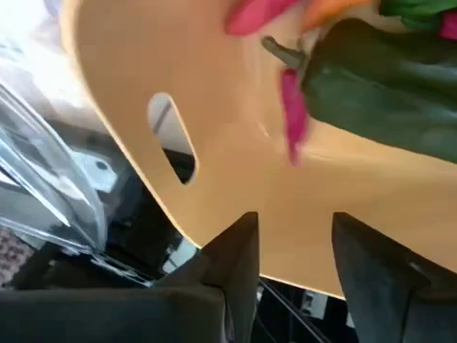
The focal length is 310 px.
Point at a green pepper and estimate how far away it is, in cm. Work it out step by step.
Location: (436, 99)
Edge pixels: (405, 149), (435, 37)
Apparent size = √((435 - 405)² + (149 - 37)²) = 116 px
Physical size ≈ 4.1 cm
Distance = focal length · physical size / apparent size = 310 · 4.1 / 116 = 11.0 cm
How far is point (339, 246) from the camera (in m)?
0.097
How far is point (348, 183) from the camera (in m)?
0.182
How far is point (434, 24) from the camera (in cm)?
10.6
